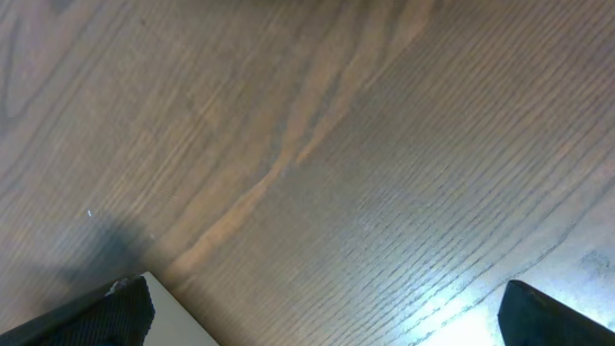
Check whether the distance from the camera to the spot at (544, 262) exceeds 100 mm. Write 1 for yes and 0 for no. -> 1
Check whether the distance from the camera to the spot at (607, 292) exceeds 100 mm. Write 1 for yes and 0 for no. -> 1
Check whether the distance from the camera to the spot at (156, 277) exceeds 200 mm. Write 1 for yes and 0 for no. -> 1
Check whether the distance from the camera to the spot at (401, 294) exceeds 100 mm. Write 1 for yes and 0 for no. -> 1
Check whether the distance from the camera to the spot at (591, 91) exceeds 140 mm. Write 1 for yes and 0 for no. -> 1
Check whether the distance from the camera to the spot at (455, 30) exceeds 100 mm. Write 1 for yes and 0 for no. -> 1
